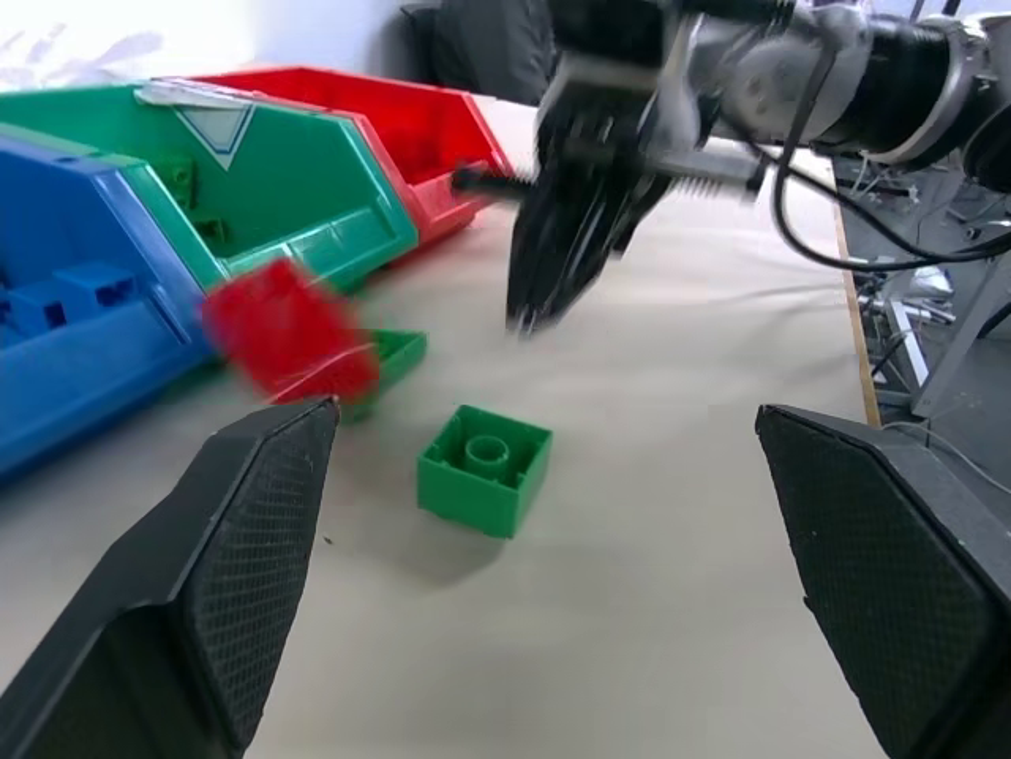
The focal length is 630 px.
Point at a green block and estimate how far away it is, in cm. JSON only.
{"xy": [482, 470], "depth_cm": 17.8}
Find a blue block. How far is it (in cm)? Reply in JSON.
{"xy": [100, 299], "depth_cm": 18.8}
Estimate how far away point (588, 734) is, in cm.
12.9
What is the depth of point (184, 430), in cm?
20.5
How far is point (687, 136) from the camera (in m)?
0.213
